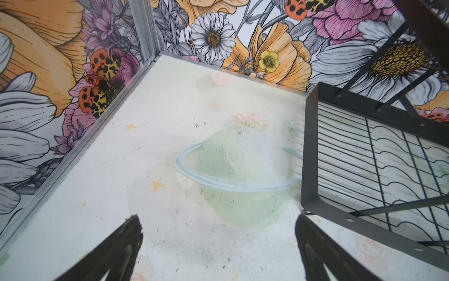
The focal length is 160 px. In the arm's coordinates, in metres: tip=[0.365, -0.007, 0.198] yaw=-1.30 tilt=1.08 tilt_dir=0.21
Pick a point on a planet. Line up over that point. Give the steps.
Planet: pixel (240, 175)
Spot straight below the gripper: (203, 242)
Error right in the picture ≈ 0.066 m
Error up in the picture ≈ 0.104 m
Picture right, in the arm's axes = (cos(yaw), sin(yaw)) = (cos(-1.30), sin(-1.30)) = (0.267, -0.964)
Picture up, in the arm's axes = (-sin(yaw), cos(yaw)) = (0.964, 0.267)
Move = error right × picture right + error up × picture up = 0.066 × (0.267, -0.964) + 0.104 × (0.964, 0.267) = (0.118, -0.036) m
New position = tip + move = (0.365, -0.007) + (0.118, -0.036) = (0.483, -0.043) m
Distance to move = √(0.118² + (-0.036)²) = 0.123 m
Already lined up (within 0.02 m)? 0.123 ≥ 0.02, so no
